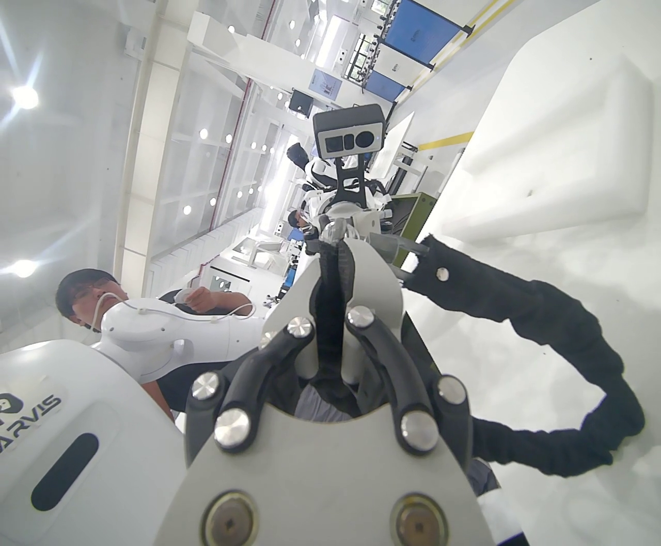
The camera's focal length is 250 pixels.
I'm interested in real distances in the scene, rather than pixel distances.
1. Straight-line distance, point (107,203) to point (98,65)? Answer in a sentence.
The estimated distance from point (98,65) to point (107,203) is 1.98 m.
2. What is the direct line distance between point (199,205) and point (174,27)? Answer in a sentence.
Point (199,205) and point (174,27) sit about 3.18 m from each other.
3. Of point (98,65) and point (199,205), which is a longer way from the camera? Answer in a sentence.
Comparing point (199,205) and point (98,65), the more distant object is point (199,205).
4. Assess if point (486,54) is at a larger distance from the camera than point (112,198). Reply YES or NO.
NO
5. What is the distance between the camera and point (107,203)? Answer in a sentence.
The distance between the camera and point (107,203) comes out to 3.87 m.
